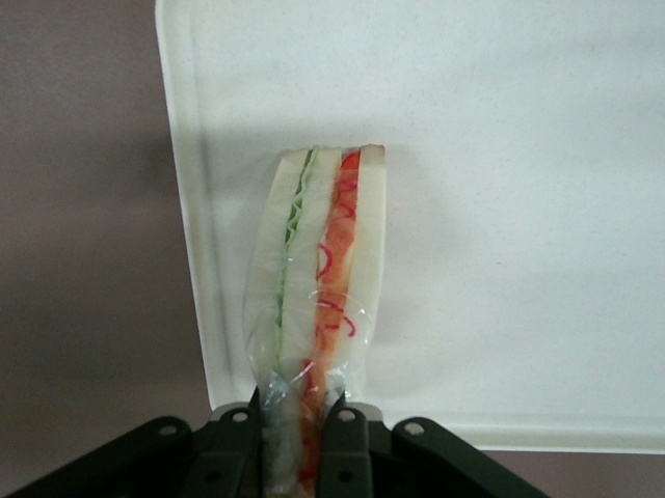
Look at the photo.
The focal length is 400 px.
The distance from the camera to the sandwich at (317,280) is 13.6 centimeters.
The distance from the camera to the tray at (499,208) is 20.4 centimeters.
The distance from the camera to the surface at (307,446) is 11.8 centimeters.
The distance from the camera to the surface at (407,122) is 19.0 centimeters.
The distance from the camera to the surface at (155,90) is 18.9 centimeters.
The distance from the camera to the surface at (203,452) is 9.3 centimeters.
